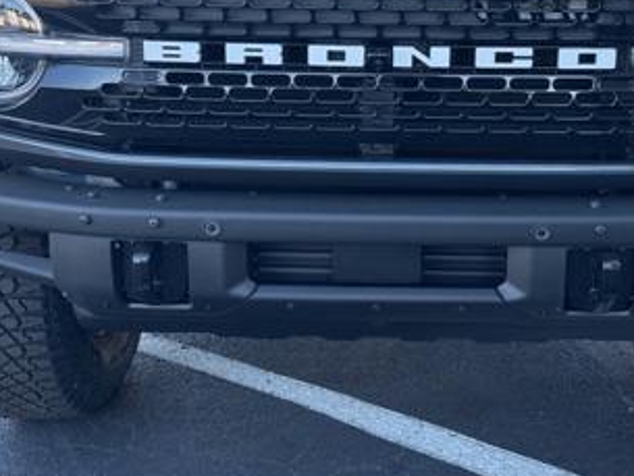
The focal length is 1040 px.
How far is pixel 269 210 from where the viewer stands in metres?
2.12

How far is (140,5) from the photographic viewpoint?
2120 mm

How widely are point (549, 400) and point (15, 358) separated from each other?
1604mm

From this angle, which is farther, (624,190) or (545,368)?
(545,368)

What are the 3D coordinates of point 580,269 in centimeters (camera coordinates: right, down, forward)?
(55, 7, 215)

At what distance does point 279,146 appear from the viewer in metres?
2.18

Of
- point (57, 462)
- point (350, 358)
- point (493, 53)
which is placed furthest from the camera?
point (350, 358)

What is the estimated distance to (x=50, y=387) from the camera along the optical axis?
2.87m

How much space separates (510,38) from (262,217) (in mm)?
617

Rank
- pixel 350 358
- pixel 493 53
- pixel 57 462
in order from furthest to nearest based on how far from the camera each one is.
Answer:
pixel 350 358 > pixel 57 462 > pixel 493 53

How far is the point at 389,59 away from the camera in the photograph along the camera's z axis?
2080mm

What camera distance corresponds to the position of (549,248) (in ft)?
6.86

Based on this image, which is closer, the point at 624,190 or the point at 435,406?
the point at 624,190

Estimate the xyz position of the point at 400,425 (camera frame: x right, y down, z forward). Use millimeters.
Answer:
(250, 554, 3153)

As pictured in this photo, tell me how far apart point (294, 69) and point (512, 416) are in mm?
1547

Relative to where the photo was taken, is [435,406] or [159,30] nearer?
[159,30]

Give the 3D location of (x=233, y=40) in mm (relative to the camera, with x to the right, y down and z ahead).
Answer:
(-169, -401, 2103)

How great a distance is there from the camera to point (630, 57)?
207 cm

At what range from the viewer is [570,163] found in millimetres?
2134

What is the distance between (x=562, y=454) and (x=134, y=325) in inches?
52.3

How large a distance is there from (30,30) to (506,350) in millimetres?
2099

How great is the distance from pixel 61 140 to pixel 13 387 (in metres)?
0.92

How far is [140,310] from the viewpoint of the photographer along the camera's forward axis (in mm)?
2294
